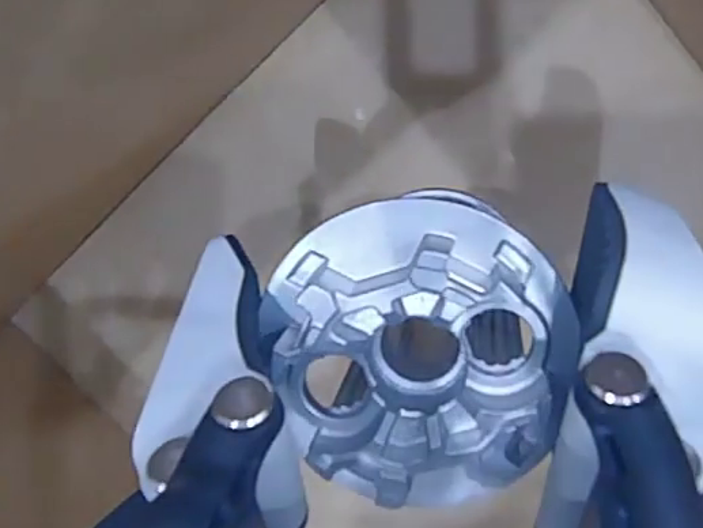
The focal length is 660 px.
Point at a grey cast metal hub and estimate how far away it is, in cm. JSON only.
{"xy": [420, 289], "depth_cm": 10.7}
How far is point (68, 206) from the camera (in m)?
0.163
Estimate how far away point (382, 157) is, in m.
0.202
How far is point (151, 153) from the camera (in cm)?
18.2
